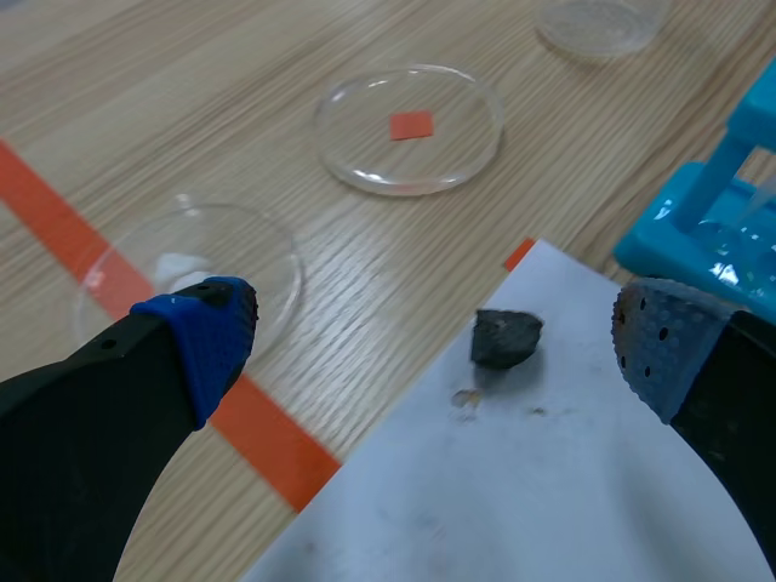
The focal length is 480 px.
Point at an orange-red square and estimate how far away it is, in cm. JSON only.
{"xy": [414, 124], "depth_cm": 23.6}
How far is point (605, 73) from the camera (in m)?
0.252
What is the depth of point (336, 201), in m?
0.212
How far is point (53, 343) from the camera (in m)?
0.180
